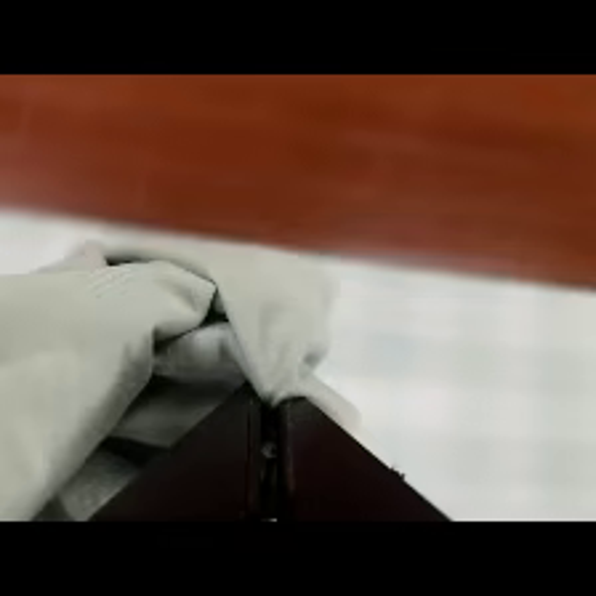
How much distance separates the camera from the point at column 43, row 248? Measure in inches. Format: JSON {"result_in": 18.9}
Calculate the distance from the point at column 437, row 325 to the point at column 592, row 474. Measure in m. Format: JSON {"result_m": 0.175}
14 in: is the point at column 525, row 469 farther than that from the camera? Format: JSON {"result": true}
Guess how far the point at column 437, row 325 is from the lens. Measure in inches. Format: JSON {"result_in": 20.9}
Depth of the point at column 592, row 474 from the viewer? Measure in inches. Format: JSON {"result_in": 20.7}
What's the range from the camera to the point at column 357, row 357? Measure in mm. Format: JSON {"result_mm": 515}
